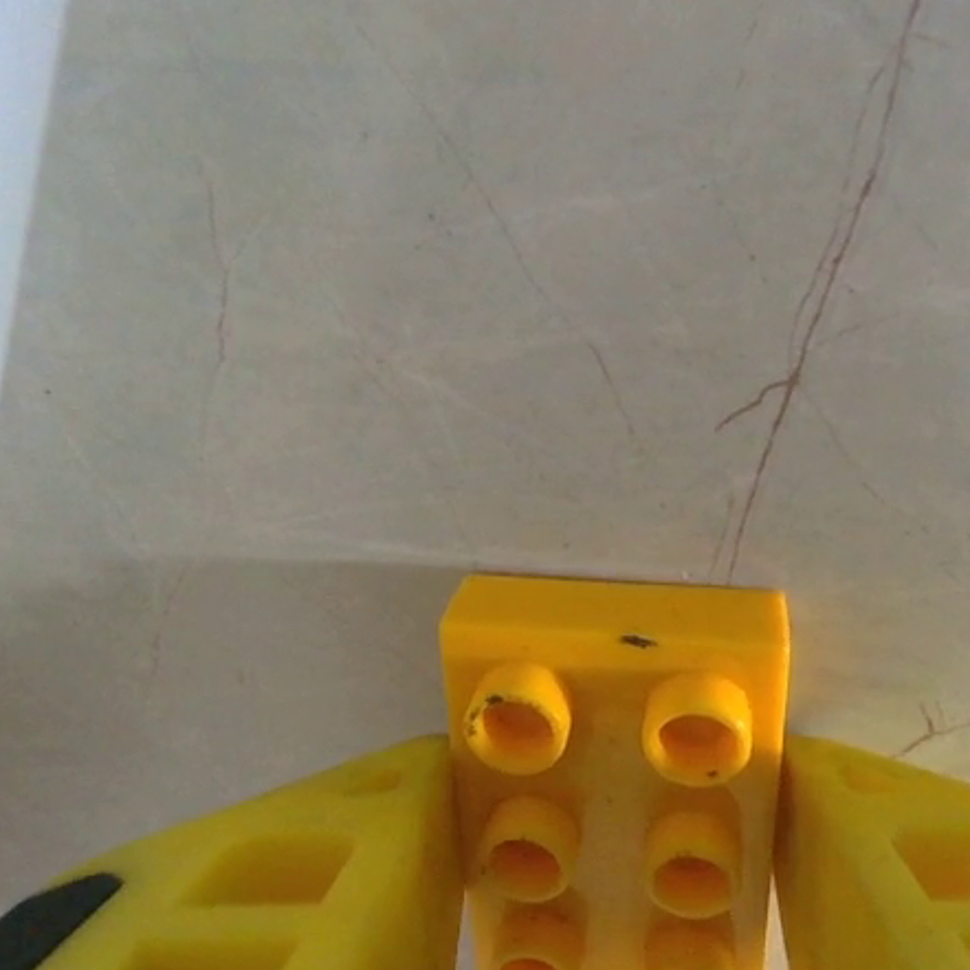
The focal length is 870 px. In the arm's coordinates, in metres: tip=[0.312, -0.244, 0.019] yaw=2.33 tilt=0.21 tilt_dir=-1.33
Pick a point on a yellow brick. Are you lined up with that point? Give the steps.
Yellow brick: at (614, 773)
Where the gripper would land: (619, 783)
Error right in the picture ≈ 0.001 m
Error up in the picture ≈ 0.010 m
Picture right, in the arm's axes = (cos(yaw), sin(yaw)) = (cos(2.33), sin(2.33)) = (-0.688, 0.725)
Picture up, in the arm's axes = (-sin(yaw), cos(yaw)) = (-0.725, -0.688)
Move = error right · picture right + error up · picture up = 0.001 · (-0.688, 0.725) + 0.010 · (-0.725, -0.688) = (-0.008, -0.006) m
Goal = tip + move = (0.312, -0.244) + (-0.008, -0.006) = (0.304, -0.250) m
Distance to move = √((-0.008)² + (-0.006)²) = 0.010 m
Lined up (within 0.02 m)? 0.010 < 0.02, so yes
